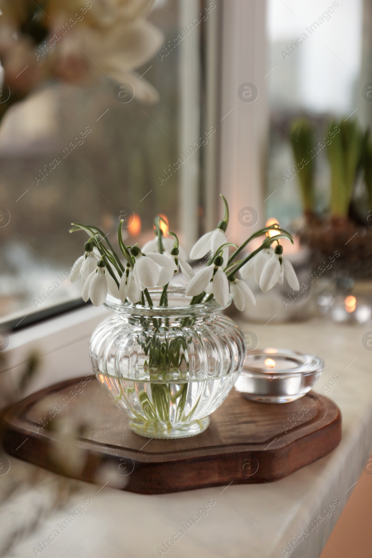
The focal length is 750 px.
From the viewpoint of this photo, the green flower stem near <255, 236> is 50.4 cm away.
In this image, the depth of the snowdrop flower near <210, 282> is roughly 48.5 cm.
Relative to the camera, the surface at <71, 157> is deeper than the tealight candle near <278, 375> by 11.5 cm.
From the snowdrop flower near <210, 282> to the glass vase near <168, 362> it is 6.2 cm.
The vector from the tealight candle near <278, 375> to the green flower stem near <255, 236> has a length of 13.4 cm.
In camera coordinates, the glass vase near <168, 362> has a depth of 50.1 cm.
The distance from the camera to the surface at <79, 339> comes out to 67.1 cm.
